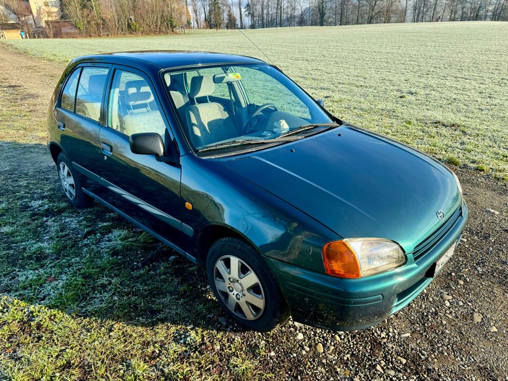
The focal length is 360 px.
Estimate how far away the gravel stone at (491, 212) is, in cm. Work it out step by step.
Edges: (484, 209), (498, 214)
Real size ≈ 17.4 cm
Apparent size = √((498 − 484)² + (214 − 209)²) = 15 px
Distance from the camera = focal length × real size / apparent size = 360 × 17.4 / 15 = 417.6 cm
